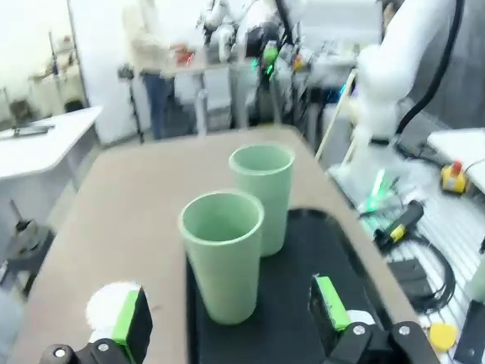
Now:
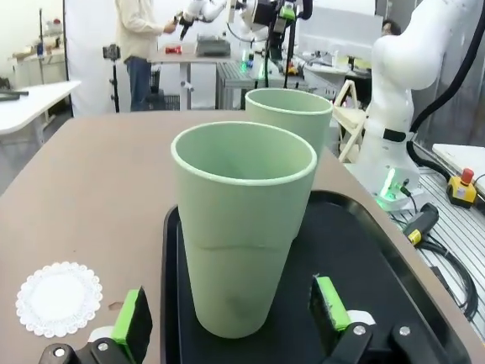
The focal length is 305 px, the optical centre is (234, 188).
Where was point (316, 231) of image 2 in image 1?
[297, 243]
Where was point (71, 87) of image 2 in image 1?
[94, 115]
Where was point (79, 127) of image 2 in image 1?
[110, 164]
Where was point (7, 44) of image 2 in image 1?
[21, 66]
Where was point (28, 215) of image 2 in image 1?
[84, 249]
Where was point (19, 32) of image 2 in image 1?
[31, 54]
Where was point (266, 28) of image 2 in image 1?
[257, 59]
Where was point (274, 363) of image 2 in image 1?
[258, 339]
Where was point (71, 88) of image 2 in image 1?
[94, 117]
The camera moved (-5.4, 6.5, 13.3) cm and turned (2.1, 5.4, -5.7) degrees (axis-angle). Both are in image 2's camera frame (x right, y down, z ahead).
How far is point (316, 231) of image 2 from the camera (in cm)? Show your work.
Match in image 1: (297, 243)
Lens distortion: small
Corrected for the turn = (297, 243) rotated by (-2.1, -5.4, 5.7) degrees = (262, 258)
Shift in x = 262 - 316 = -54 px
Pixels from centre = 262 - 234 = 28 px
Depth = (focal length * move right - pixels from centre * move ahead) / shift = (305 * (-5.4) - 28 * 13.3) / (-54) = (-1647 - 372.4) / (-54) = -2019.4 / (-54) = 37.4 cm
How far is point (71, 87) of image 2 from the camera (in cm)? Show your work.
Match in image 1: (94, 115)
Lens distortion: too large to triangulate
Depth by eye: about 111.0 cm
